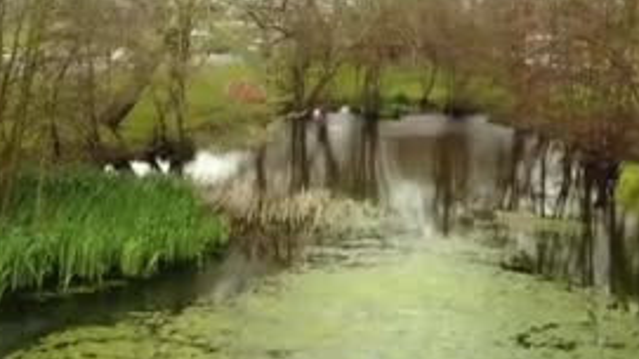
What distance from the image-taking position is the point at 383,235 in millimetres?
17912

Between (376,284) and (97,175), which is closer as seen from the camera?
(376,284)

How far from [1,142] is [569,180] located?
14453 millimetres

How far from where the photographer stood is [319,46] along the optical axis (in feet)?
118

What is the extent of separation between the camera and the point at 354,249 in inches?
659

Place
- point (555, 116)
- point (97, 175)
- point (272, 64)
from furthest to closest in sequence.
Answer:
1. point (272, 64)
2. point (555, 116)
3. point (97, 175)

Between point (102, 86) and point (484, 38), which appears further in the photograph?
point (484, 38)

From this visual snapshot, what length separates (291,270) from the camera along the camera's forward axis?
1526 centimetres

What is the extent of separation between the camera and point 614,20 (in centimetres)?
2279

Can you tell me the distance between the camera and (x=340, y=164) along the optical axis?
27.2 m

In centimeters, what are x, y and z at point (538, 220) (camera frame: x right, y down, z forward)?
(426, 82, 1950)

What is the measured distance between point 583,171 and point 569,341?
15.9 metres

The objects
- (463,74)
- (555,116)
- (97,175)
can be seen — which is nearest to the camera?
(97,175)

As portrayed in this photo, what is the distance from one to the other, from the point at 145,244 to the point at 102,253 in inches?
25.3

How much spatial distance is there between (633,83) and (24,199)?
13049mm

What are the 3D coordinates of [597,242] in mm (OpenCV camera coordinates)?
(4946, 1129, 17741)

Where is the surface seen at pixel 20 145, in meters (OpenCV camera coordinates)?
(-4.41, -0.53, 15.86)

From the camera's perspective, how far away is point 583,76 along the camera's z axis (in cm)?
2568

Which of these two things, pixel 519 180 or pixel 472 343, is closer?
pixel 472 343

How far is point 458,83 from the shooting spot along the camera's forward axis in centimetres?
4230

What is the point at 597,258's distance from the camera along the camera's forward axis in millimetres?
16413

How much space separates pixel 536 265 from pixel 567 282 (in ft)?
3.56

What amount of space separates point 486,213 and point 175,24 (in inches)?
368
